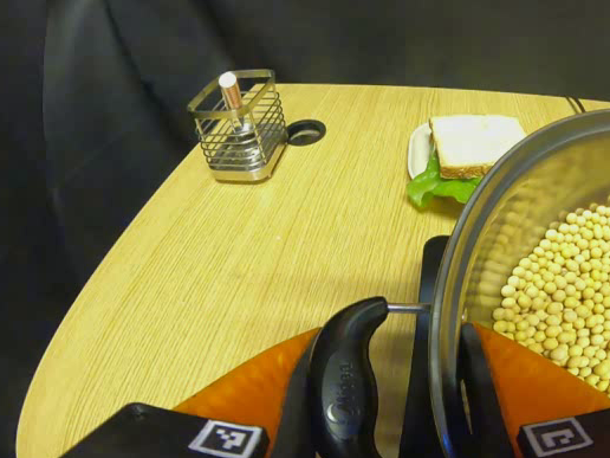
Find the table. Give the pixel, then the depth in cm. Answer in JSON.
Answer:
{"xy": [221, 266], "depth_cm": 31.8}

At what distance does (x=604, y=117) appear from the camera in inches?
5.35

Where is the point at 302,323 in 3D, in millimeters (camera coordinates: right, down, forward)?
(-5, 79, 268)

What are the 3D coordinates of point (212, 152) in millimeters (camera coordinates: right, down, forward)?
(-102, -89, 389)

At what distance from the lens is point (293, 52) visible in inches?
21.05

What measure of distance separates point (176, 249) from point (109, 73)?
16.72 inches

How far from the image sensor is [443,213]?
0.32m

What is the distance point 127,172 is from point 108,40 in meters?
0.27

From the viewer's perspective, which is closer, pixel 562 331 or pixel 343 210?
pixel 562 331

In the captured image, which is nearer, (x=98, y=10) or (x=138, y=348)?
(x=138, y=348)

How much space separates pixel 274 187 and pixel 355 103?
0.20m

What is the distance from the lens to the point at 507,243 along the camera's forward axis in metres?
0.17

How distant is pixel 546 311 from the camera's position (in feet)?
0.49

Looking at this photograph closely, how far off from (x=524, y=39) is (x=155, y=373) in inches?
23.46

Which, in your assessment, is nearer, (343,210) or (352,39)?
(343,210)

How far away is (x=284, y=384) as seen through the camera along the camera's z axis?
0.10m

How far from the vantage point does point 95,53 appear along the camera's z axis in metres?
0.49

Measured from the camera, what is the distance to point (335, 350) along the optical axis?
11.5cm
